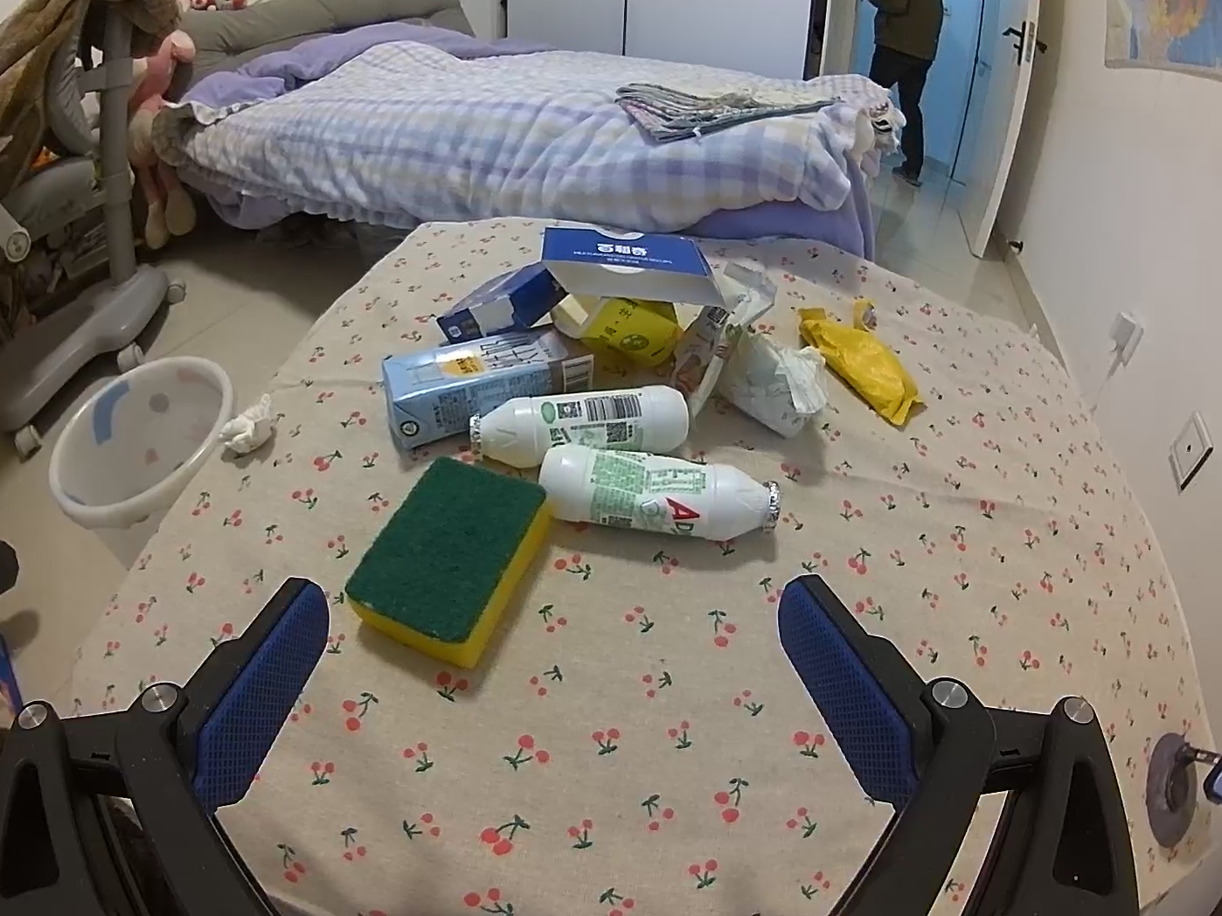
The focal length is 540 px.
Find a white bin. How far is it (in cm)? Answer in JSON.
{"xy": [138, 441], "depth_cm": 40.9}
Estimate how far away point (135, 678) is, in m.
0.18
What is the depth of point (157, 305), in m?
0.97
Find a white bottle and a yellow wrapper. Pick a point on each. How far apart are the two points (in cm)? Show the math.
White bottle: pixel (619, 489), depth ≈ 24.4 cm
Yellow wrapper: pixel (851, 351), depth ≈ 37.1 cm
Difference across the image ≈ 21.8 cm
Depth difference = 37.1 − 24.4 = 12.7 cm
Total distance = √(difference across the image² + depth difference²) = √(21.8² + 12.7²) = 25.2 cm
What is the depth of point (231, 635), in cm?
20.8
